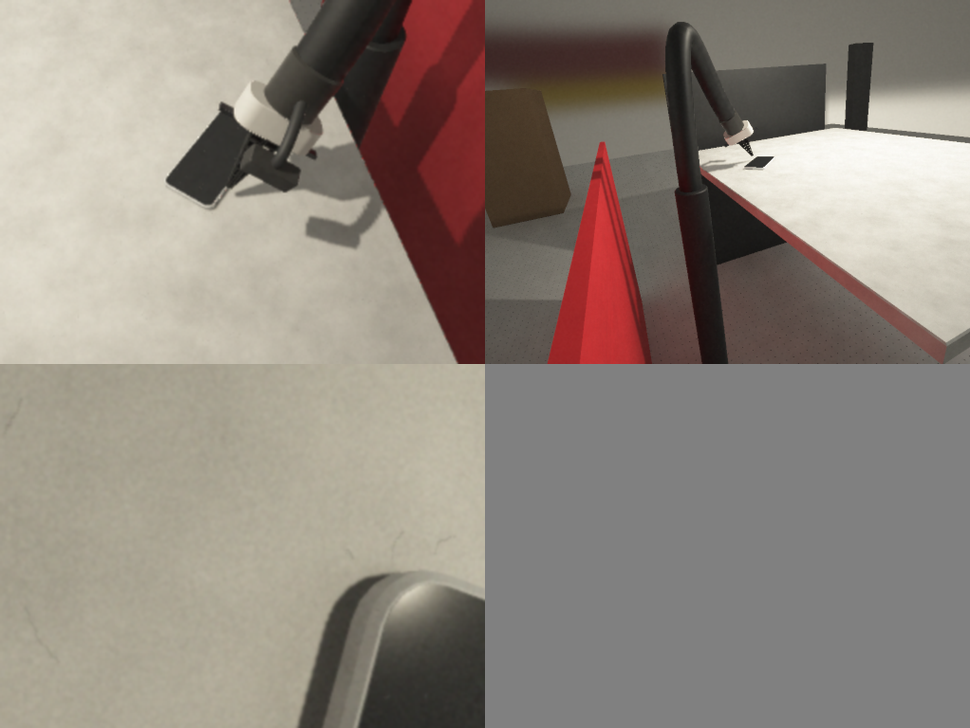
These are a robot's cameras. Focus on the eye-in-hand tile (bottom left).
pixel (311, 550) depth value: 4.8 inches
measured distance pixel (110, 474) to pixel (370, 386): 1.7 inches
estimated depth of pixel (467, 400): 5.2 inches
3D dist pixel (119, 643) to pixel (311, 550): 1.2 inches
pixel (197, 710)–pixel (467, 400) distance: 2.6 inches
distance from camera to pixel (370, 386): 5.0 inches
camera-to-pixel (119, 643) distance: 4.4 inches
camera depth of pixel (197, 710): 4.5 inches
